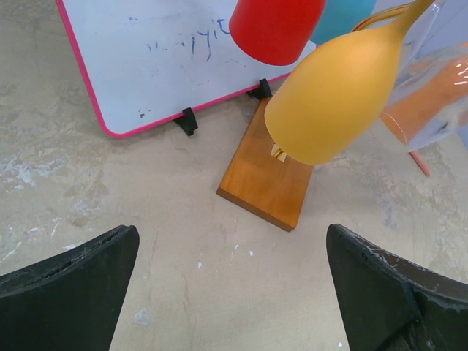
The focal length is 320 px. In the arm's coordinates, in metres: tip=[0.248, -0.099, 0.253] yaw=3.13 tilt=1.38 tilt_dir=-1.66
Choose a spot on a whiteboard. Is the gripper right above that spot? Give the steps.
Whiteboard: pixel (161, 60)
Where the gripper would land: (157, 306)
Error right in the picture ~ -0.046 m
Error up in the picture ~ 0.272 m
Picture right, in the arm's axes = (cos(yaw), sin(yaw)) = (cos(3.13), sin(3.13)) = (-1.000, 0.012)
Picture up, in the arm's axes = (-sin(yaw), cos(yaw)) = (-0.012, -1.000)
Move = error right * picture right + error up * picture up = -0.046 * (-1.000, 0.012) + 0.272 * (-0.012, -1.000) = (0.043, -0.273) m
Target = tip + move = (0.248, -0.099) + (0.043, -0.273) = (0.291, -0.372) m
Length of the move = sqrt(0.043**2 + (-0.273)**2) = 0.276 m
Lined up (within 0.02 m)? 0.276 >= 0.02, so no
